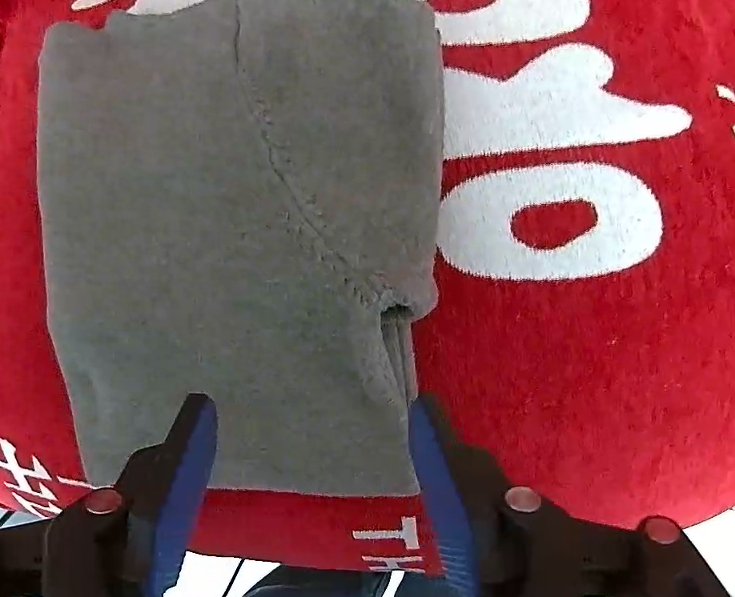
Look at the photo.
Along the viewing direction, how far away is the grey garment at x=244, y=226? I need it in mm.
244 millimeters
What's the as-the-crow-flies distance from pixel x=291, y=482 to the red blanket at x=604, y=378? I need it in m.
0.180 meters
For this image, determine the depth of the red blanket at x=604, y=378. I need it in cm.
24.6 centimeters
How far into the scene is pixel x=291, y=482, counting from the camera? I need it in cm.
25.2 centimeters
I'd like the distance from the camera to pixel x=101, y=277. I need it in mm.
250 millimeters
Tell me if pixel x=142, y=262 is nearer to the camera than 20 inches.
Yes
